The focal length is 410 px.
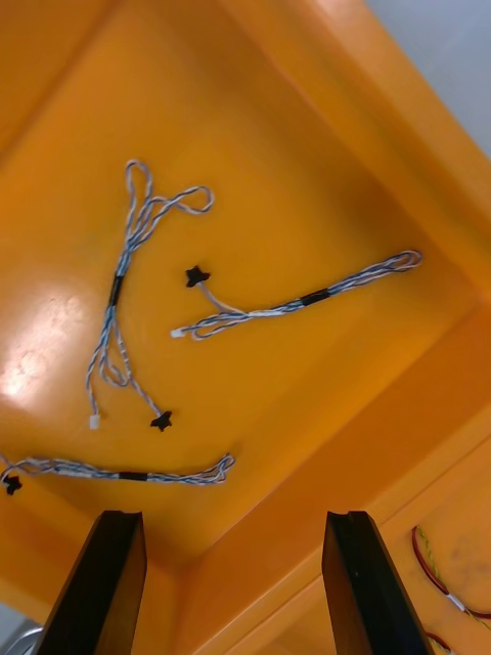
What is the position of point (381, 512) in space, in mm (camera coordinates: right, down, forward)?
(81, 103, 224)

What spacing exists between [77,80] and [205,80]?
0.07m

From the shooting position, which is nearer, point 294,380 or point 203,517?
point 294,380

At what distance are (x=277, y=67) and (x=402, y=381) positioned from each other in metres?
0.20

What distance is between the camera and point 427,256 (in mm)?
247

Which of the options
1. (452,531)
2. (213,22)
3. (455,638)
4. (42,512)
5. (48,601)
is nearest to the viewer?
(213,22)

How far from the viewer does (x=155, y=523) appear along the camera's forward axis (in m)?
0.30

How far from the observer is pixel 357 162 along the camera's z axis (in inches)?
9.06

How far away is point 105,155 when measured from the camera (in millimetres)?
223

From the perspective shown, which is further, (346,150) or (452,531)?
(452,531)

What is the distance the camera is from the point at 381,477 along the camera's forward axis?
0.23 m

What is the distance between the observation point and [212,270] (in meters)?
0.24

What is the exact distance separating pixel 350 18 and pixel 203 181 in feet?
0.34

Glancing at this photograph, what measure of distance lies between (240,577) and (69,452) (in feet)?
0.47

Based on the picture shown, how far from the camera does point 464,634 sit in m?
0.34

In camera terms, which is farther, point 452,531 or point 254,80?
point 452,531

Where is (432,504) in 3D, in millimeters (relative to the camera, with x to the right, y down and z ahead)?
(109, 99, 224)

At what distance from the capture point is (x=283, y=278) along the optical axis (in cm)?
24.7

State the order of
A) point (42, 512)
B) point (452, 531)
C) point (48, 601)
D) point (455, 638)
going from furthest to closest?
point (455, 638)
point (452, 531)
point (42, 512)
point (48, 601)

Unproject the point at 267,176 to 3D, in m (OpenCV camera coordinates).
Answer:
(0.017, -0.086, 0.230)

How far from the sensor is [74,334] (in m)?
0.25

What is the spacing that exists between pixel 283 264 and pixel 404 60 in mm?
116

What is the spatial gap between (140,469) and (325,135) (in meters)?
0.24
